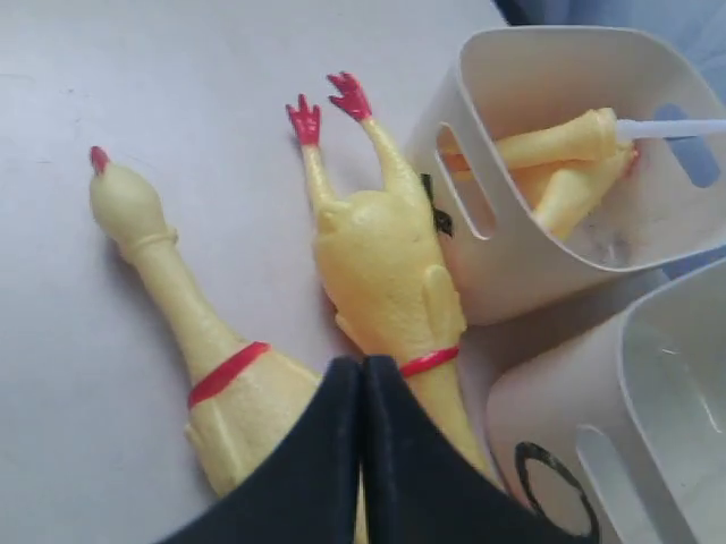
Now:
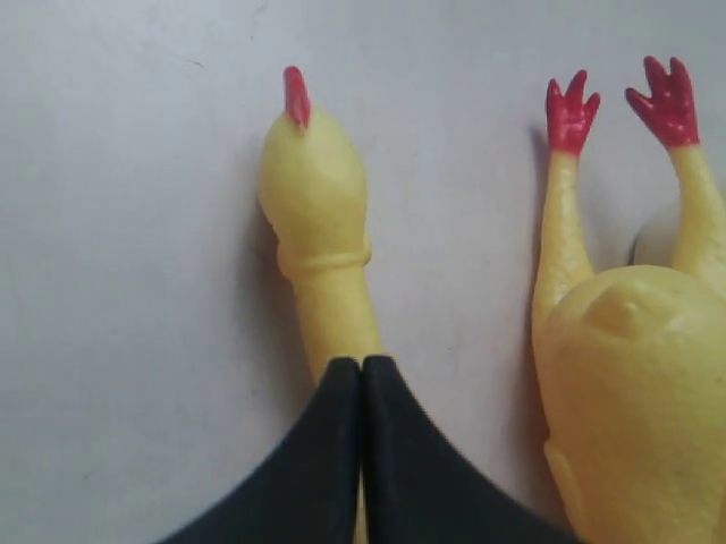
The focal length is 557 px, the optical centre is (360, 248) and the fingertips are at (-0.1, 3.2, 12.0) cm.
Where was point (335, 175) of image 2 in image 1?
[128, 193]
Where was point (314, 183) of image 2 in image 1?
[117, 201]
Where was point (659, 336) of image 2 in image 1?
[347, 224]
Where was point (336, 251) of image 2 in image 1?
[146, 234]
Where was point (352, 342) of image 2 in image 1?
[170, 281]
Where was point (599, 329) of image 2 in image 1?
[322, 234]
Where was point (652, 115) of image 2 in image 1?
[345, 106]
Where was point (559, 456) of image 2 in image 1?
[341, 318]
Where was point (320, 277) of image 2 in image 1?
[142, 252]
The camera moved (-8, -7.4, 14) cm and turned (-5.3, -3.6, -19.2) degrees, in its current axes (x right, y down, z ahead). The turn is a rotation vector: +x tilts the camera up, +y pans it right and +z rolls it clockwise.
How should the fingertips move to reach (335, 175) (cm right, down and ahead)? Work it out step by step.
In image 1: (128, 193)
Lens distortion: small
Corrected for the turn = (128, 193) rotated by (5.3, 3.6, 19.2) degrees = (203, 75)
Parallax in x = 203 - 335 = -132 px
Pixels from centre = 203 - 360 = -157 px
Depth = (focal length * move right - pixels from centre * move ahead) / parallax = (557 * (-8) - (-157) * 14) / (-132) = (-4456 - (-2198)) / (-132) = -2258 / (-132) = 17.1 cm
Right of the camera = (x - centre x) * depth / focal length = (335 - 360) * 17.1 / 557 = -0.8 cm
Down from the camera = (y - centre y) * depth / focal length = (175 - 248) * 17.1 / 557 = -2.2 cm
From the fingertips = (right, down, depth) - fingertips = (-0.8, -2.2, 17.1) - (-0.1, 3.2, 12.0) = (-0.7, -5.4, 5.1) cm
If I closed now, would that point be between the fingertips? no
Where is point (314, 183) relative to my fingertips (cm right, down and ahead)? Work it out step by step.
In image 1: (117, 201)
Lens distortion: small
Corrected for the turn = (117, 201) rotated by (5.3, 3.6, 19.2) degrees = (190, 80)
Parallax in x = 190 - 314 = -124 px
Pixels from centre = 190 - 360 = -170 px
Depth = (focal length * move right - pixels from centre * move ahead) / parallax = (557 * (-8) - (-170) * 14) / (-124) = (-4456 - (-2380)) / (-124) = -2076 / (-124) = 16.7 cm
Right of the camera = (x - centre x) * depth / focal length = (314 - 360) * 16.7 / 557 = -1.4 cm
Down from the camera = (y - centre y) * depth / focal length = (183 - 248) * 16.7 / 557 = -1.9 cm
From the fingertips = (right, down, depth) - fingertips = (-1.4, -1.9, 16.7) - (-0.1, 3.2, 12.0) = (-1.3, -5.1, 4.7) cm
If I closed now, would that point be between the fingertips? no
